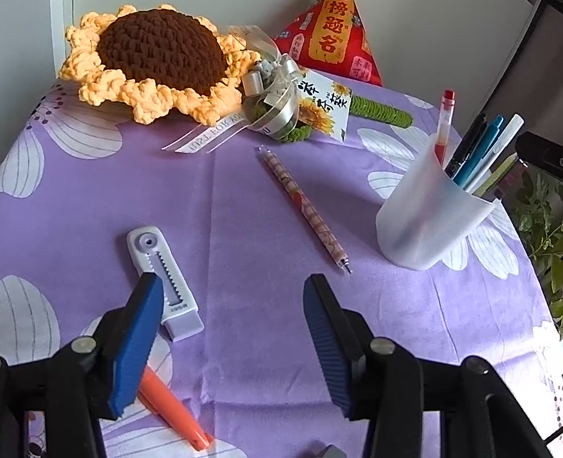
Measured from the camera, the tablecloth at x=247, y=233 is 24.6 cm away.
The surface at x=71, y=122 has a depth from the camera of 25.4 cm.
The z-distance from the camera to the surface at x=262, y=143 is 31.2 cm.
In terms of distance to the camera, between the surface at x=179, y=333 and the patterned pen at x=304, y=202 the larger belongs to the patterned pen at x=304, y=202.
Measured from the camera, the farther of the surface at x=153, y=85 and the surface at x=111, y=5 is the surface at x=111, y=5.
